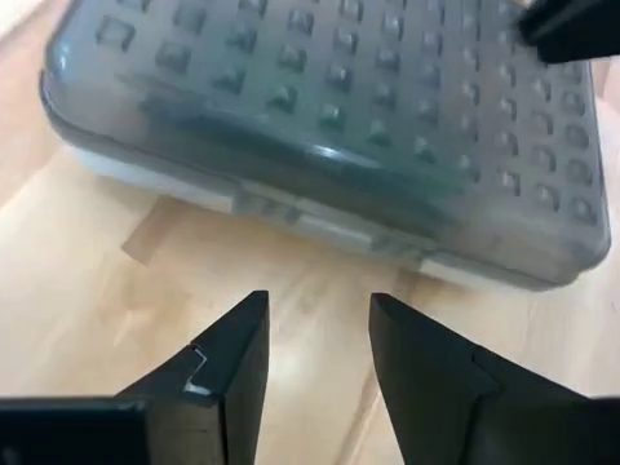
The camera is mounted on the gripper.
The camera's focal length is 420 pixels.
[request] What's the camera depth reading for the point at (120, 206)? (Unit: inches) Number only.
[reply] 6.5
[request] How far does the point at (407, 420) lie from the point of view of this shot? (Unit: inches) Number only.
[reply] 3.3
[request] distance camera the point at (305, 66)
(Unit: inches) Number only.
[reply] 4.9
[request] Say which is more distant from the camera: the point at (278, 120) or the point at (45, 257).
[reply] point at (45, 257)
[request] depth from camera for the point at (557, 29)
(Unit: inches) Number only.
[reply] 5.3
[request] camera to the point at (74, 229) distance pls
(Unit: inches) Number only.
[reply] 6.1
